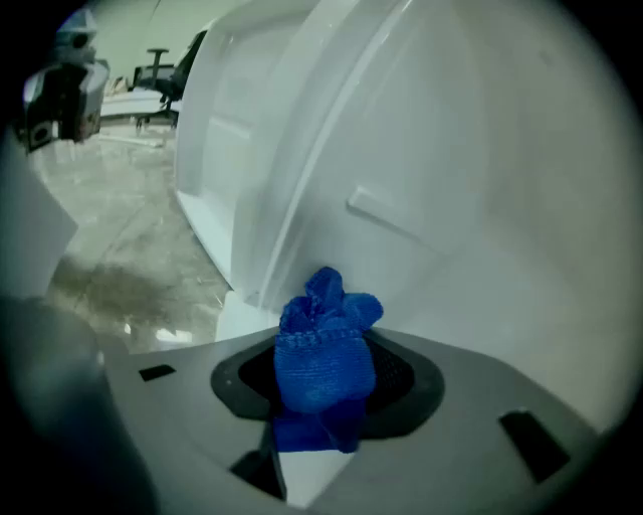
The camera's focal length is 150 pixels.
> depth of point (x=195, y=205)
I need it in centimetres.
22.5
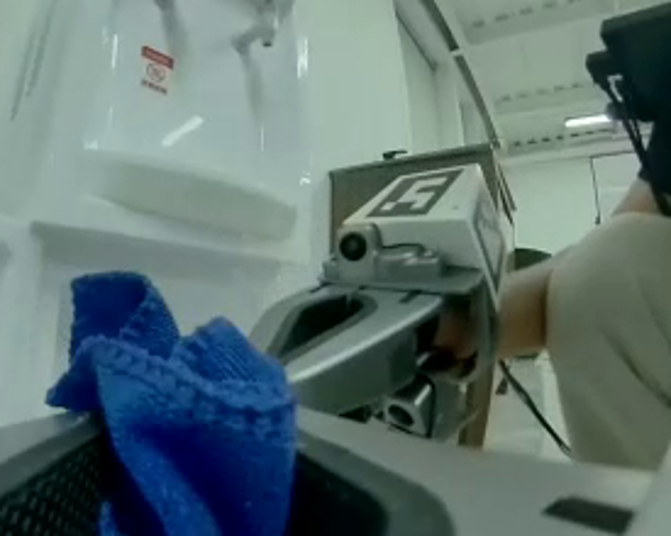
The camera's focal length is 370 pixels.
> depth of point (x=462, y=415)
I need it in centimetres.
25.5
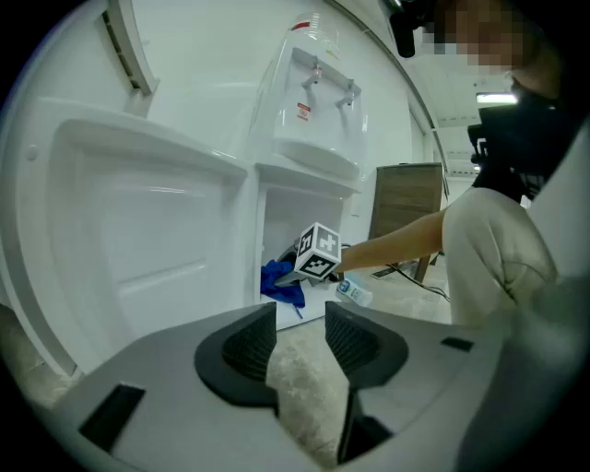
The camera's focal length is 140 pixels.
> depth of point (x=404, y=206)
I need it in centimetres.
77.0
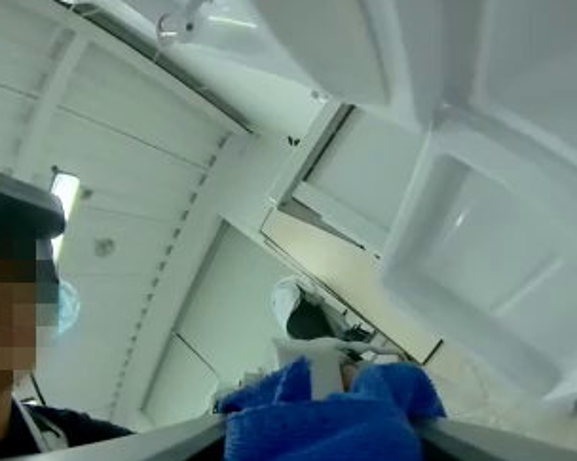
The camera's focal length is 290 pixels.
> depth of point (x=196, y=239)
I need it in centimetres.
304.9
